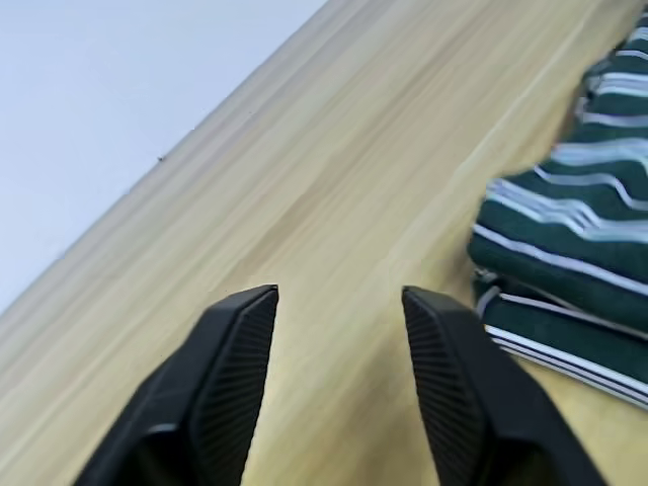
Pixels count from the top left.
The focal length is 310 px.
depth reading for the spot at pixel column 384, row 423 ... 14.4 cm
the spot at pixel column 335, row 384–the spot at pixel column 415, row 94 distance ... 28.0 cm
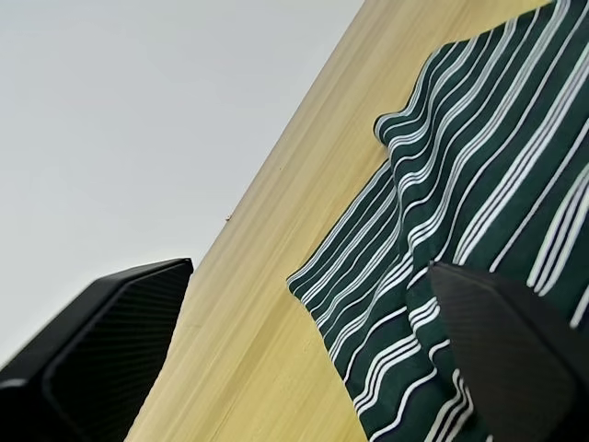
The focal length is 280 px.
depth reading for the spot at pixel column 261, row 15 ... 60.6 cm
the spot at pixel column 261, row 15–the spot at pixel column 155, row 200 distance ... 46.6 cm
